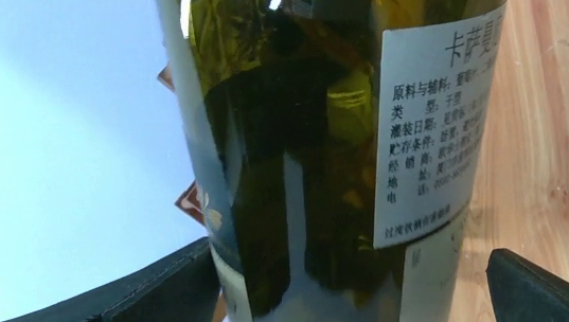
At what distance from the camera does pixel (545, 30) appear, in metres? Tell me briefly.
Estimated at 0.318 metres.

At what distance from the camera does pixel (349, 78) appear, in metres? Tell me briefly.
Estimated at 0.078 metres.

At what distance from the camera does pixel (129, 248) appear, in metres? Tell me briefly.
Estimated at 0.661 metres.

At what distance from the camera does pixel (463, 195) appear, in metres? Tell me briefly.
Estimated at 0.098 metres.

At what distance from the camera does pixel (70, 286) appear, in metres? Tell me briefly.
Estimated at 0.636 metres.

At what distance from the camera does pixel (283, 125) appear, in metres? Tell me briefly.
Estimated at 0.083 metres.

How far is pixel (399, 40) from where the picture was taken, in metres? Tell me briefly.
Somewhere near 0.075 metres.

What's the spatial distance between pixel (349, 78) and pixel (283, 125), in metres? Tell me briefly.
approx 0.014 metres

